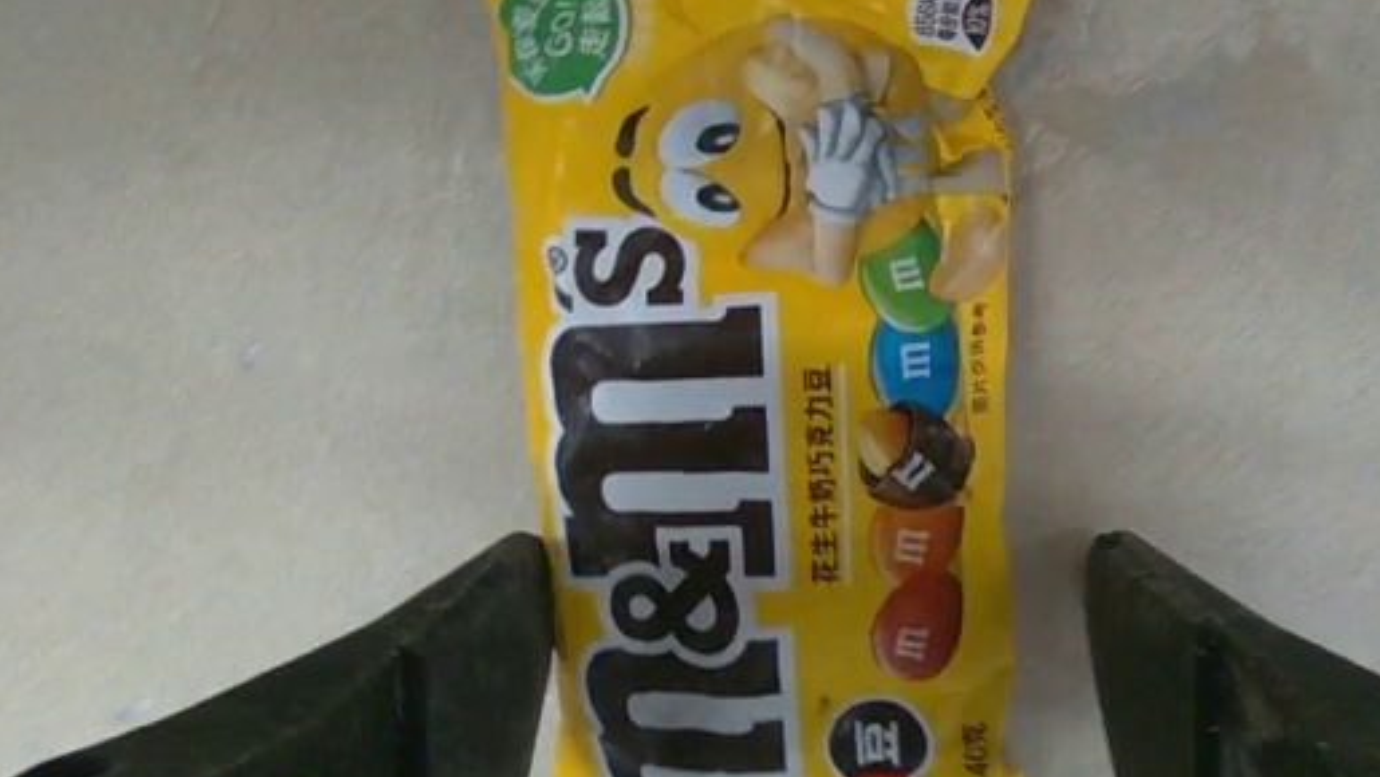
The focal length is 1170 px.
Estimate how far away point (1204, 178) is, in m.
0.141
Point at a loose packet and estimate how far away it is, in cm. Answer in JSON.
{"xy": [789, 352], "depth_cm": 13.0}
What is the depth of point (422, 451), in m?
0.157
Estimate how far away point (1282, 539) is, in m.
0.150
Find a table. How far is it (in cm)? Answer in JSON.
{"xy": [81, 180], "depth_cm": 15.2}
